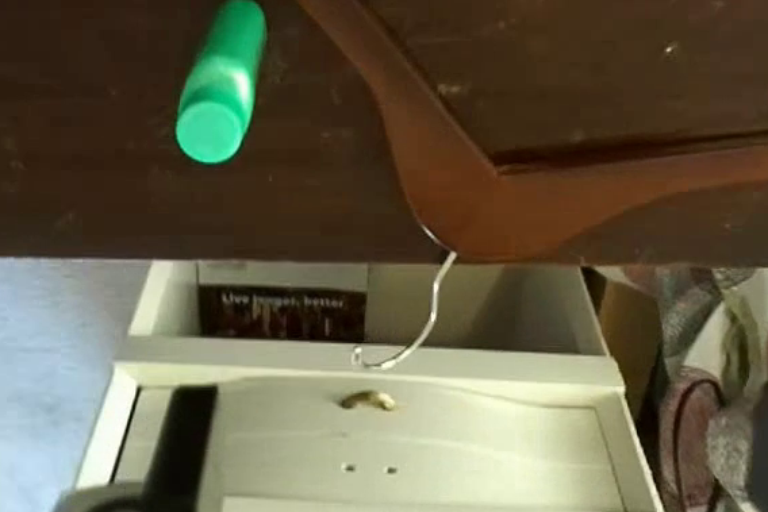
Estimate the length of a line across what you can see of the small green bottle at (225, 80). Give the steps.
Real size: about 2.2 cm
Opposite edges: (191, 72), (254, 88)
Size in the image = sqrt((254 - 191)^2 + (88 - 72)^2) = 65 px
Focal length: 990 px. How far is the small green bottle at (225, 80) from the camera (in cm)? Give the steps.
Distance from the camera = focal length * real size / size in the image = 990 * 2.2 / 65 = 33.5 cm
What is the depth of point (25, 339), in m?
1.501
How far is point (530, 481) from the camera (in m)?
0.871
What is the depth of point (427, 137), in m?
0.427
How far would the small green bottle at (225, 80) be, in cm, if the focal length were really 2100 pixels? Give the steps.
Distance from the camera = focal length * real size / size in the image = 2100 * 2.2 / 65 = 71.1 cm
